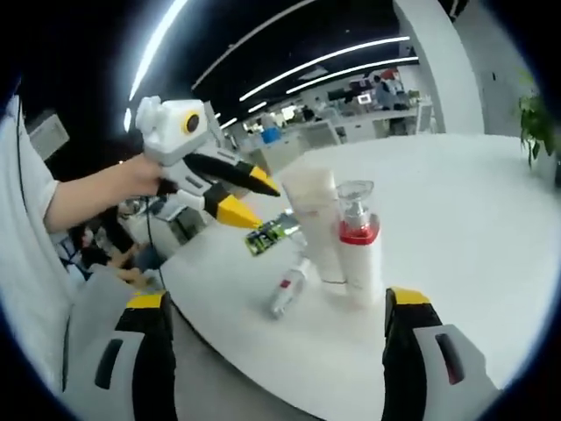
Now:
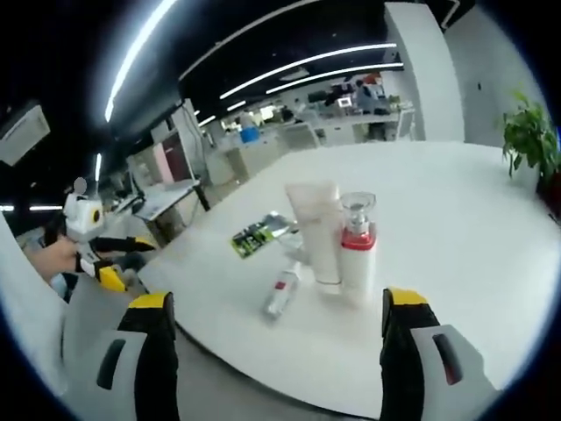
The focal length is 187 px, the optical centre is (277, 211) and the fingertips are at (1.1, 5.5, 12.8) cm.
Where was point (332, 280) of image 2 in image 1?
[337, 278]
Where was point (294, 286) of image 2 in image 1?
[299, 285]
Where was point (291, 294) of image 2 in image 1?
[295, 293]
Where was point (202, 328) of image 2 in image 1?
[210, 327]
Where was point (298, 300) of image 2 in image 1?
[304, 300]
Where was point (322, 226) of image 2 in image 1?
[320, 219]
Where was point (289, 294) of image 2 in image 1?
[294, 293]
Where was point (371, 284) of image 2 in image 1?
[376, 283]
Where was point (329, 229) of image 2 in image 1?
[326, 222]
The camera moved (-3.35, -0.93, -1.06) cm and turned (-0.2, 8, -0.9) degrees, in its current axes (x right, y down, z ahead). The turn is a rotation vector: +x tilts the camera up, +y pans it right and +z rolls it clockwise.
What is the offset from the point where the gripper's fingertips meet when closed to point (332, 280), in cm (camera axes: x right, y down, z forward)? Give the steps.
In image 1: (337, 278)
Lens distortion: small
Corrected for the turn = (337, 278) rotated by (0.2, -8, 0.9) degrees = (308, 276)
Disparity in x = 308 - 332 = -24 px
Pixels from centre = 308 - 277 = 31 px
Depth = (focal length * move right - pixels from centre * move ahead) / disparity = (187 * (-3.35) - 31 * (-1.06)) / (-24) = (-626.45 - (-32.86)) / (-24) = -593.59 / (-24) = 24.7 cm
Right of the camera ~ 8.0 cm
Down from the camera ~ 9.8 cm
From the fingertips = (right, down, depth) - fingertips = (8.0, 9.8, 24.7) - (1.1, 5.5, 12.8) = (6.9, 4.3, 11.9) cm
Would the fingertips close on that exact spot? no
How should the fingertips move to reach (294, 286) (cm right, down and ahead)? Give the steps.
In image 1: (299, 285)
Lens distortion: small
Corrected for the turn = (299, 285) rotated by (0.2, -8, 0.9) degrees = (272, 284)
Disparity in x = 272 - 294 = -22 px
Pixels from centre = 272 - 277 = -5 px
Depth = (focal length * move right - pixels from centre * move ahead) / disparity = (187 * (-3.35) - (-5) * (-1.06)) / (-22) = (-626.45 - 5.3) / (-22) = -631.75 / (-22) = 28.7 cm
Right of the camera ~ 2.8 cm
Down from the camera ~ 12.2 cm
From the fingertips = (right, down, depth) - fingertips = (2.8, 12.2, 28.7) - (1.1, 5.5, 12.8) = (1.7, 6.7, 15.9) cm
Would the fingertips close on that exact spot? no
